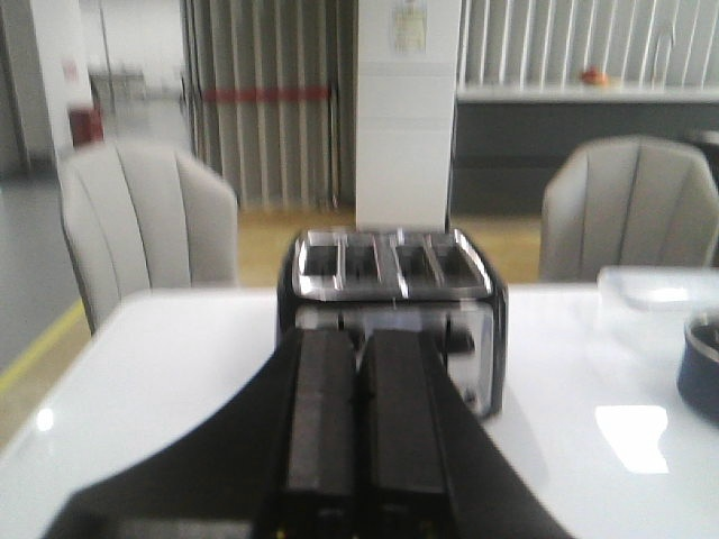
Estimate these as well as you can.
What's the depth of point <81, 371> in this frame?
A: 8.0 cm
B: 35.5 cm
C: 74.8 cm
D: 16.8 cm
C
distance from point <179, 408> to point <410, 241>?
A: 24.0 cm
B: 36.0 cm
B
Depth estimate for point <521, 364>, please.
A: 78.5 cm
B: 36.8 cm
A
